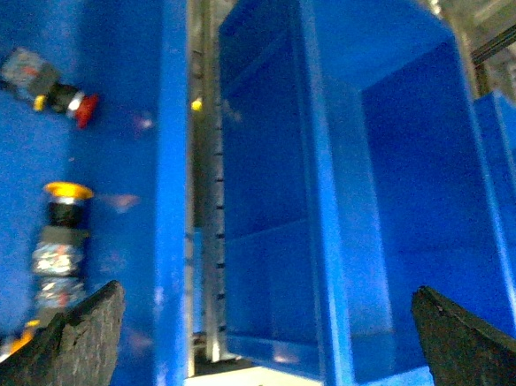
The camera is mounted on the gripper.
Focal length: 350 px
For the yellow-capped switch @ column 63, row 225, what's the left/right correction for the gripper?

The lateral move that lines the hand up with the yellow-capped switch @ column 63, row 225 is 5.6 inches left.

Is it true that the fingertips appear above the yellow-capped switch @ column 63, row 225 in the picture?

No.

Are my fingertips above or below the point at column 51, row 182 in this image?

The fingertips appear below the point at column 51, row 182 in the image.

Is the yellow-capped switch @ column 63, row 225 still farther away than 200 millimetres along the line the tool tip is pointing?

no

